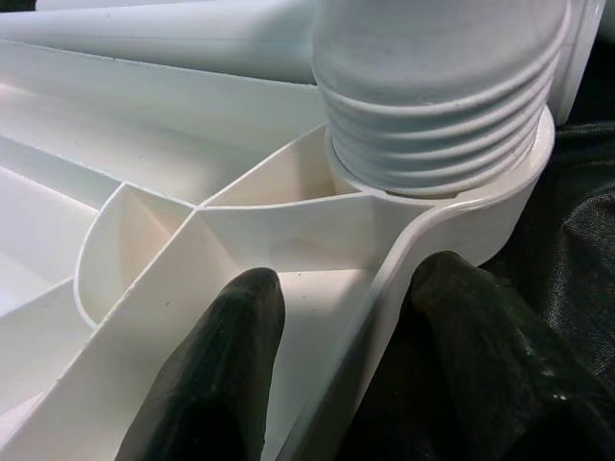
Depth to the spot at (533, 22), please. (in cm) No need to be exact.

7 cm or so.

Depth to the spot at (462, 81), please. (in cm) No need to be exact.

Approximately 7 cm.

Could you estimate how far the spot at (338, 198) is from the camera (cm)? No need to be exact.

Maybe 10 cm.

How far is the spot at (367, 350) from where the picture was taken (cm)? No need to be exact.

The camera is 9 cm from the spot at (367, 350).

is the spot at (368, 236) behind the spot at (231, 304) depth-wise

yes

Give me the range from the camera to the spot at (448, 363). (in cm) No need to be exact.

It's 8 cm away.

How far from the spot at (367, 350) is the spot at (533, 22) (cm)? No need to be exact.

The distance is about 7 cm.

